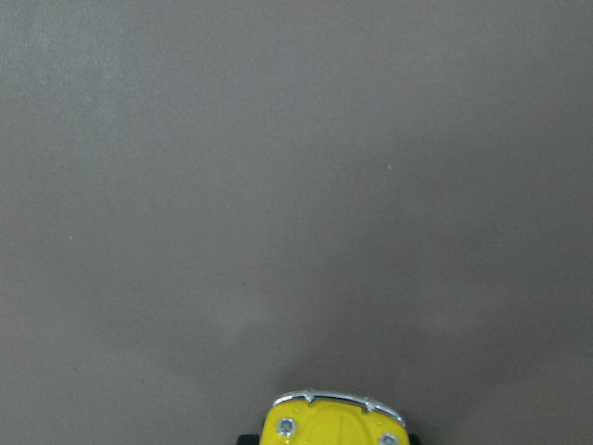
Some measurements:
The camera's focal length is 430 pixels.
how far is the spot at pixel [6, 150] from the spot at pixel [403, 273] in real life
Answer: 0.169 meters
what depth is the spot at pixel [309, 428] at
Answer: 0.137 meters
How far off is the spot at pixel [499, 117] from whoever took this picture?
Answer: 0.169 meters
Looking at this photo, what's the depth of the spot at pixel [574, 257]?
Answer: 0.164 meters
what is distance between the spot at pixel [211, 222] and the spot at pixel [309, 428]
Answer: 0.083 meters
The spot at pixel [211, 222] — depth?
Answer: 0.171 meters
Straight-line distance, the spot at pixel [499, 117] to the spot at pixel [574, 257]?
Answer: 0.061 meters
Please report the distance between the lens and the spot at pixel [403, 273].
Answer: 0.166 meters
